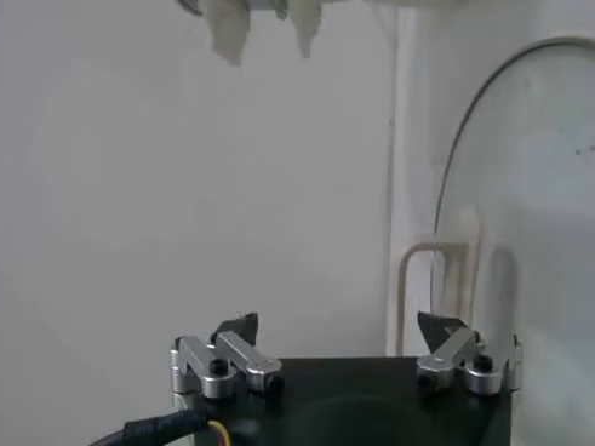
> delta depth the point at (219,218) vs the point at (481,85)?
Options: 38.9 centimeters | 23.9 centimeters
38.9 centimeters
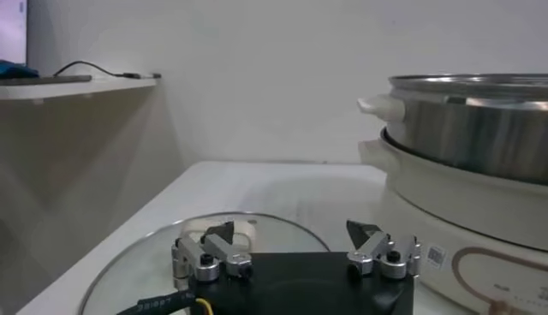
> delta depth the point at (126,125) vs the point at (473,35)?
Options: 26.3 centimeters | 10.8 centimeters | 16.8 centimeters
16.8 centimeters
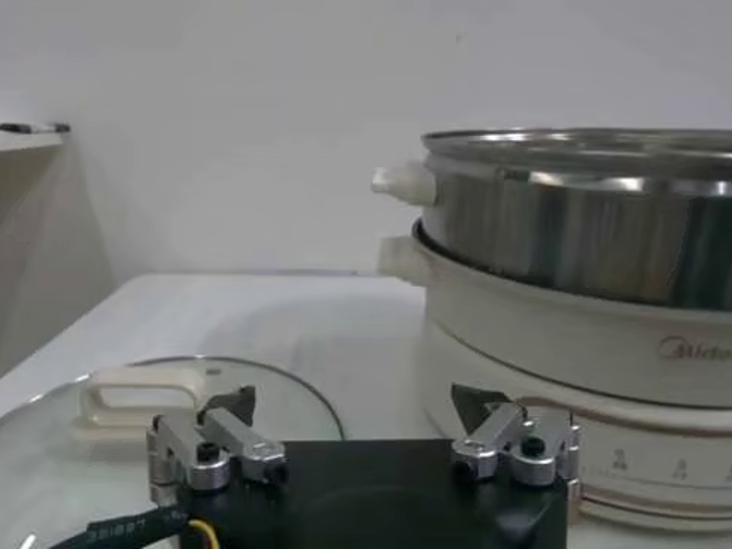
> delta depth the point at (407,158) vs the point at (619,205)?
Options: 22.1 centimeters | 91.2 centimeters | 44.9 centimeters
44.9 centimeters
